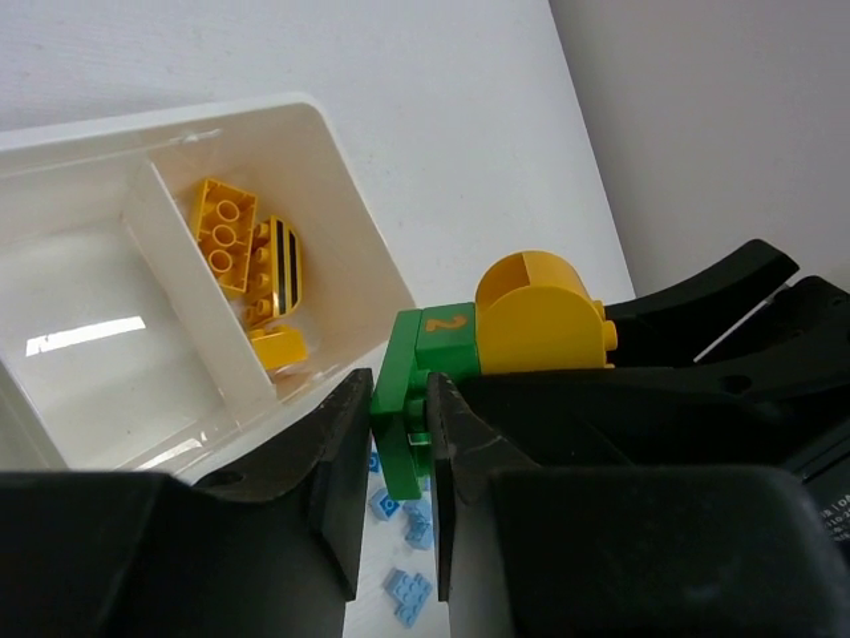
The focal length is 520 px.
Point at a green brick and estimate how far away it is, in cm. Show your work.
Pixel: (446, 348)
Edge pixels: (416, 346), (474, 341)
Apparent size = sqrt((474 - 416)^2 + (346 - 341)^2) = 58 px
Real size: about 1.9 cm
Depth = focal length * real size / apparent size = 520 * 1.9 / 58 = 17.0 cm
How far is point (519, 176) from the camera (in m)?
0.549
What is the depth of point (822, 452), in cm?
14.4
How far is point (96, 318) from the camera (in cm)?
26.5
